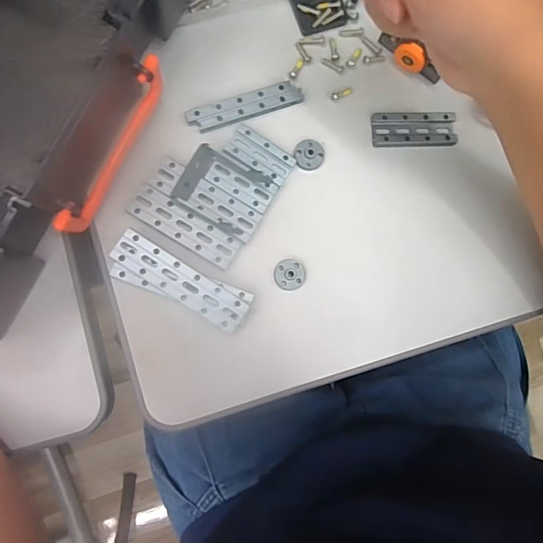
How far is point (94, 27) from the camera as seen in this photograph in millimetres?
243

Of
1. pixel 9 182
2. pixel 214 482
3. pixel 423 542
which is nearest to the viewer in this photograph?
pixel 9 182

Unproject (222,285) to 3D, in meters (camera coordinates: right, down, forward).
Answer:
(-0.033, 0.010, 0.301)

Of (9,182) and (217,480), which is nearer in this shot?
(9,182)

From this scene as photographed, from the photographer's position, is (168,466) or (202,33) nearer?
(202,33)

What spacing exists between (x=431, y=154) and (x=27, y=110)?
27.3 cm

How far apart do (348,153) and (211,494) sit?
355 millimetres

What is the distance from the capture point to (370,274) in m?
0.33

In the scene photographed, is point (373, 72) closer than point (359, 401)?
Yes

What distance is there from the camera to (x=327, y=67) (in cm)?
33.1

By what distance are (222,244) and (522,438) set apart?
416 millimetres

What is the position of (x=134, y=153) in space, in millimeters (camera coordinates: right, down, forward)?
(-95, -82, 309)

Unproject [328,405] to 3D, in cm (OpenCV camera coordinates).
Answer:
(6.0, 14.1, 46.1)

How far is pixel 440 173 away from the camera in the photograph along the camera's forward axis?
0.34 m

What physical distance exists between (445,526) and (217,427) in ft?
0.79

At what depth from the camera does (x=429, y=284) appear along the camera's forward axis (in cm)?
34.0

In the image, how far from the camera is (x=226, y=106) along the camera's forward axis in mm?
315

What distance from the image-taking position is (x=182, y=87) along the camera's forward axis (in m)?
0.32

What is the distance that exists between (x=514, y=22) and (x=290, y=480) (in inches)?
11.56

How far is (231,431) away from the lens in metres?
0.45

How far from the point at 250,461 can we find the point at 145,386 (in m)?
0.20

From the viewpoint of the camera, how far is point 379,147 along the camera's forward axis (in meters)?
0.33

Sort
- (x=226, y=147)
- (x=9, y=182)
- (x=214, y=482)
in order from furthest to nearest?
1. (x=214, y=482)
2. (x=226, y=147)
3. (x=9, y=182)
